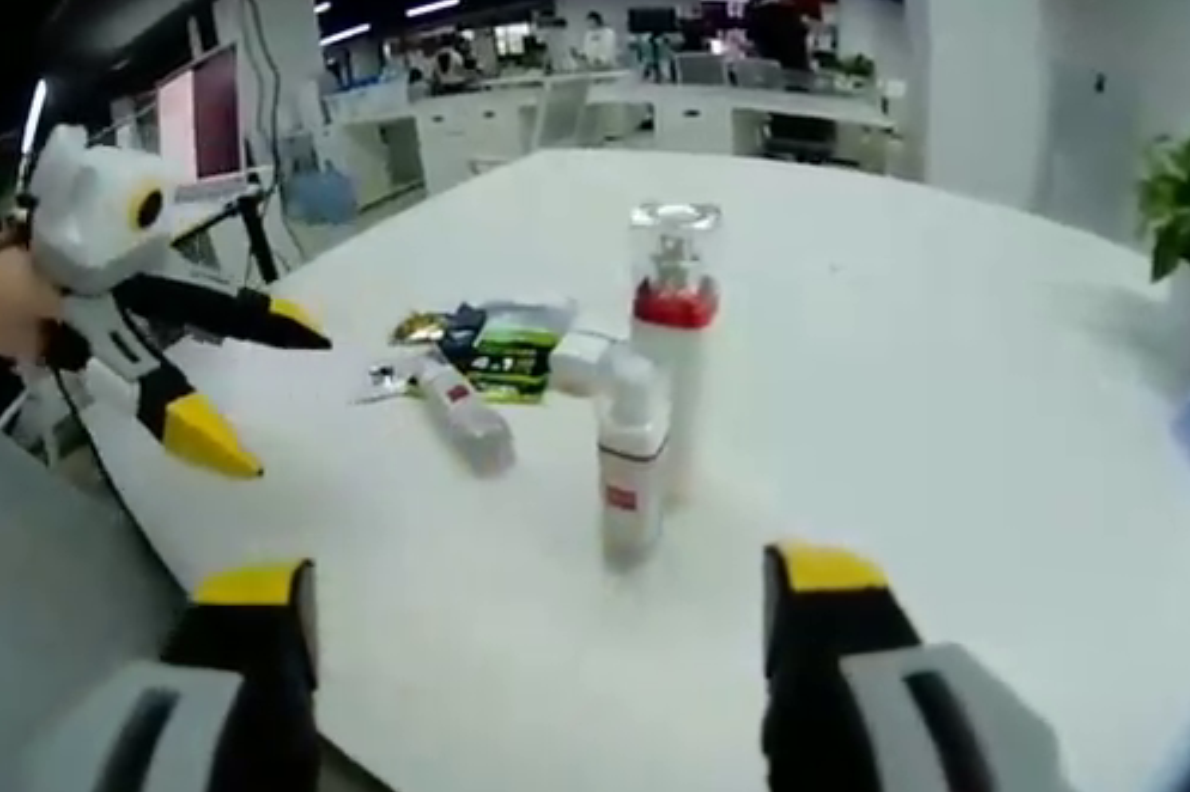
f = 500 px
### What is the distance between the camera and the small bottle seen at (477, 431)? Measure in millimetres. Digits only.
308

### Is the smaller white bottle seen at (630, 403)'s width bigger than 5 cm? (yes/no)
no

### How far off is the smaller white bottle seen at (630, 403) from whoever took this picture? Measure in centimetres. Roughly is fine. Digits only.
20

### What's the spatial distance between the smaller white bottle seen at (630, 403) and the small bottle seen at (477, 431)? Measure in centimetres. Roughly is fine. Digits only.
14

